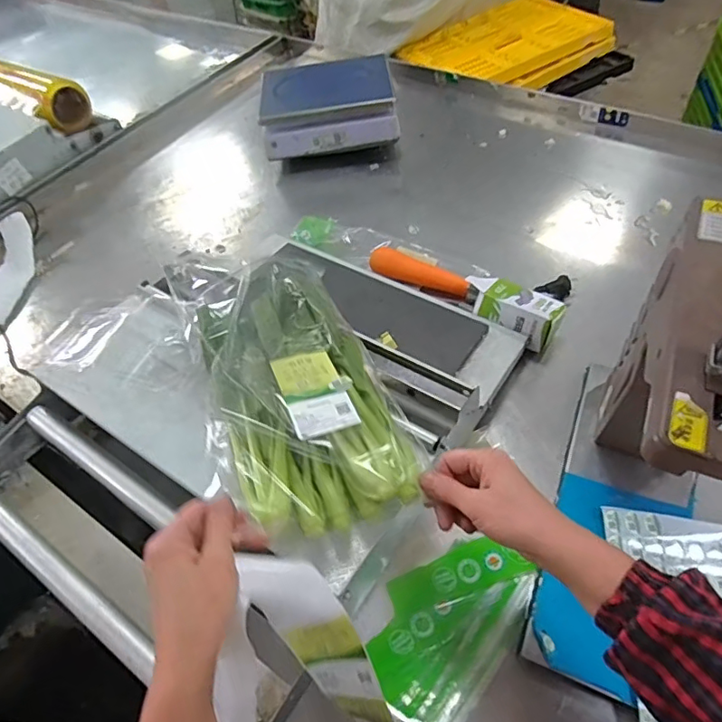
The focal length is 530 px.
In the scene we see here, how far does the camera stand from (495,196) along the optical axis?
3.216 ft

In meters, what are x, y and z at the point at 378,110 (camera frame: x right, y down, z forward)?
(0.033, -0.470, 1.003)

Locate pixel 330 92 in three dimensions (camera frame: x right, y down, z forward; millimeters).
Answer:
(-59, -520, 1033)

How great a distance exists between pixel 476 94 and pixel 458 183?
310 millimetres

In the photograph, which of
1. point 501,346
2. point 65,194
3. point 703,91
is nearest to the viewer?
point 501,346

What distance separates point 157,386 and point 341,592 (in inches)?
12.50

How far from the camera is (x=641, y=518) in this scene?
56.7cm

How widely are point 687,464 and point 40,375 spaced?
2.126ft

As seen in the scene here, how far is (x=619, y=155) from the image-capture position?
1.014 metres

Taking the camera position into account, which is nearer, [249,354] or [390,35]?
[249,354]

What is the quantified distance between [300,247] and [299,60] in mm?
772

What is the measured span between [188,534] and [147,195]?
2.810 ft

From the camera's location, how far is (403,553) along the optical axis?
572mm

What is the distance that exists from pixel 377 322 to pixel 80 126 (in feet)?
2.777

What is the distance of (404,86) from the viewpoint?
1206mm

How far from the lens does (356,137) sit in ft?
3.353

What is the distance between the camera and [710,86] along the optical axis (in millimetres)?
1798

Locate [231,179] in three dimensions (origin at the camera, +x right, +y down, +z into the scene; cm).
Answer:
(-25.6, -35.7, 105.0)

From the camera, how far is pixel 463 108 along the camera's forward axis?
1.187m

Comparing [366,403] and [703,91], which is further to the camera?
[703,91]

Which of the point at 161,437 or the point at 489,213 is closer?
the point at 161,437

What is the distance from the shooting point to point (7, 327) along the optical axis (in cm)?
84.7

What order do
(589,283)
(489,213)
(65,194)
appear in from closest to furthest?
(589,283)
(489,213)
(65,194)
